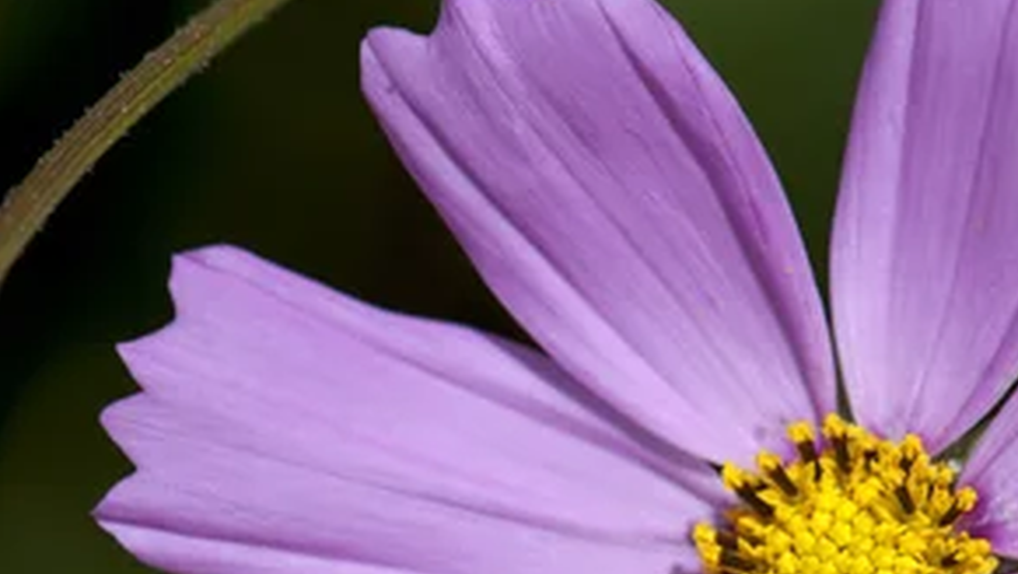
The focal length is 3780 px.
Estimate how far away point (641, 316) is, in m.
0.185
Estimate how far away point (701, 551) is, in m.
0.190
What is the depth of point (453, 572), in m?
0.184
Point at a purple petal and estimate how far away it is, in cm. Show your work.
Pixel: (390, 467)
Edges: (117, 404), (690, 551)
Size in the image = sqrt((690 - 117)^2 + (551 - 404)^2) = 592 px
Actual size: about 2.9 cm
Depth = focal length * actual size / size in the image = 3780 * 2.9 / 592 = 18.5 cm
